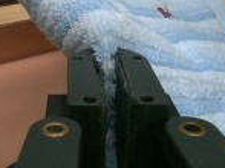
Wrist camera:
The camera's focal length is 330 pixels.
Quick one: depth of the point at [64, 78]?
36.6 centimetres

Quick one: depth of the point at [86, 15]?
11.6 centimetres

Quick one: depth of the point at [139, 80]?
9.0 centimetres

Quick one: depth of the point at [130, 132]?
8.2 centimetres

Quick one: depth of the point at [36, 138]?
6.6 centimetres

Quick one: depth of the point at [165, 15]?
17.1 centimetres

